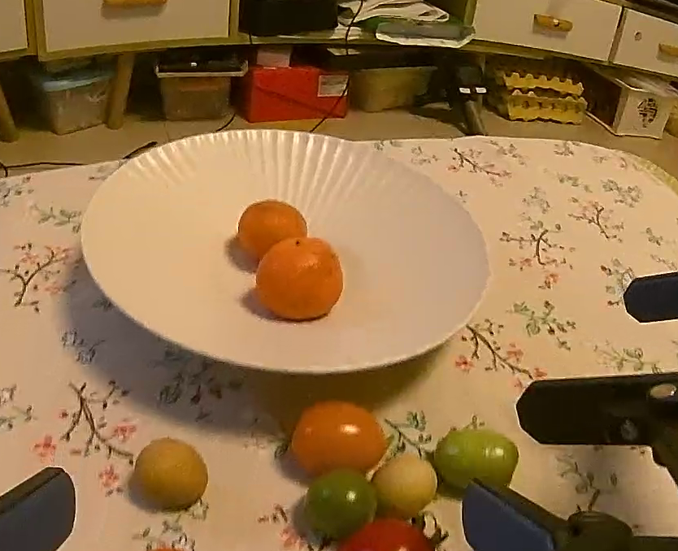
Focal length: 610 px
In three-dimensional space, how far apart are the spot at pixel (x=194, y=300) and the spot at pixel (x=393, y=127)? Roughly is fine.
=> 1.1 meters
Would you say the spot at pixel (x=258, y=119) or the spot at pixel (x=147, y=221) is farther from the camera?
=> The spot at pixel (x=258, y=119)
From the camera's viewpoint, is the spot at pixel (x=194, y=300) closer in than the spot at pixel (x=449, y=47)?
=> Yes
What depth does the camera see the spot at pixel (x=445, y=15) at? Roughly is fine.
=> 1.3 meters
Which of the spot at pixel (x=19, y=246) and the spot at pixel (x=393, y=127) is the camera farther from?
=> The spot at pixel (x=393, y=127)
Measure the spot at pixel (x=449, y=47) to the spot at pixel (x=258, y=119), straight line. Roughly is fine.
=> 0.5 meters
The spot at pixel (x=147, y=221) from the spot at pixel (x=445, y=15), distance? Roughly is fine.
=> 1.2 meters
